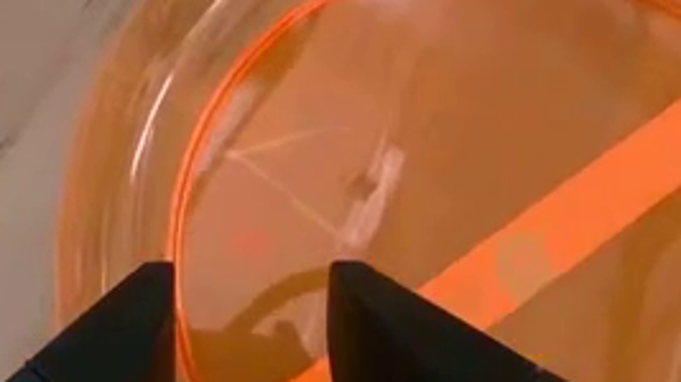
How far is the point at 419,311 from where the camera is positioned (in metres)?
0.092

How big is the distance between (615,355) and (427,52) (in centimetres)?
6.2

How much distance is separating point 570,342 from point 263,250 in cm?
5.4

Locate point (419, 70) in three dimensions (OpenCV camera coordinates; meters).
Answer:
(0.014, -0.022, 0.158)

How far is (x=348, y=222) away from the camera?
0.149 meters

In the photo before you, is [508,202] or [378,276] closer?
[378,276]

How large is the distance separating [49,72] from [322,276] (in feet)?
0.202

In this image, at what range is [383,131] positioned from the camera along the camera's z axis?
154 millimetres

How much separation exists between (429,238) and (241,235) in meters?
0.033

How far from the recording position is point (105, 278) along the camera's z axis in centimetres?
13.8

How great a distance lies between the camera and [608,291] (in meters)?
0.154

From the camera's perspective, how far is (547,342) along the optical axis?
0.491ft

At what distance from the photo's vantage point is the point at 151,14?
151 millimetres

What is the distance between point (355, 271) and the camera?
0.106m

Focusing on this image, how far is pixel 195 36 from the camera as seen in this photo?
152 millimetres

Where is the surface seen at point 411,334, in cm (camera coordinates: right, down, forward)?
(0.7, 1.4, 8.6)

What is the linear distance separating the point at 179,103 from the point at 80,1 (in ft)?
0.091

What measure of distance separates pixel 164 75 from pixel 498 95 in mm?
62

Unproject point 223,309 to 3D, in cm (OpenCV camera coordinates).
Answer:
(-2.0, 2.0, 14.1)
